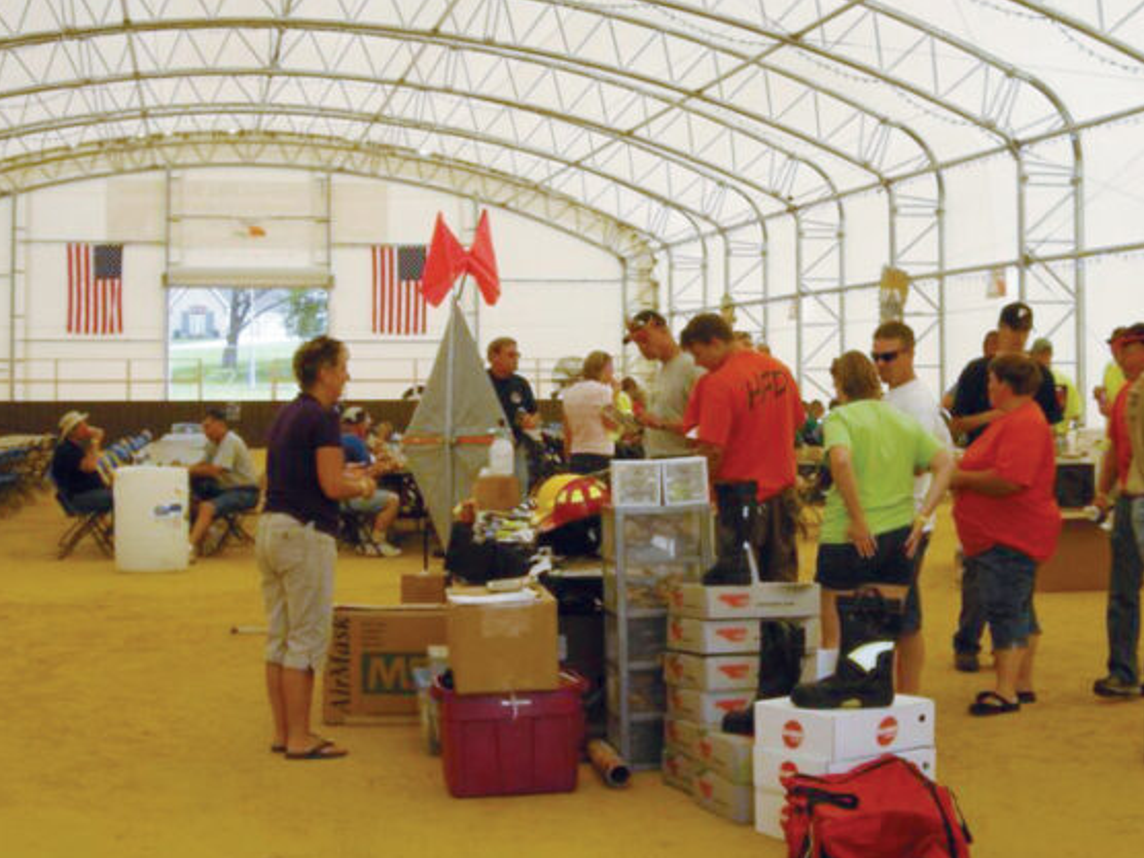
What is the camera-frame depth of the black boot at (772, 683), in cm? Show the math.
Opposite edges: (792, 621), (746, 735)
True span across the line of sight: about 38.4 cm
Span in pixels = sqrt((792 - 746)^2 + (735 - 621)^2) = 123 px
Focal length: about 1740 px
Depth = focal length * true span / span in pixels = 1740 * 38.4 / 123 = 543.2 cm
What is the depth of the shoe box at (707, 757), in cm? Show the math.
Opposite edges: (663, 753), (752, 753)
True span across the line of sight: about 26.8 cm
Span in pixels = 752 - 663 = 89 px
Depth = focal length * true span / span in pixels = 1740 * 26.8 / 89 = 524.0 cm
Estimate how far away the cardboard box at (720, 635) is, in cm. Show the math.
Opposite edges: (668, 634), (760, 639)
True span across the line of sight: about 28.9 cm
Span in pixels = sqrt((760 - 668)^2 + (639 - 634)^2) = 92 px
Depth = focal length * true span / span in pixels = 1740 * 28.9 / 92 = 546.6 cm
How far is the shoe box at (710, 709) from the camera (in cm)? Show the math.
Opposite edges: (666, 701), (753, 703)
True span across the line of sight: about 27.0 cm
Span in pixels = sqrt((753 - 666)^2 + (703 - 701)^2) = 87 px
Depth = focal length * true span / span in pixels = 1740 * 27.0 / 87 = 540.0 cm
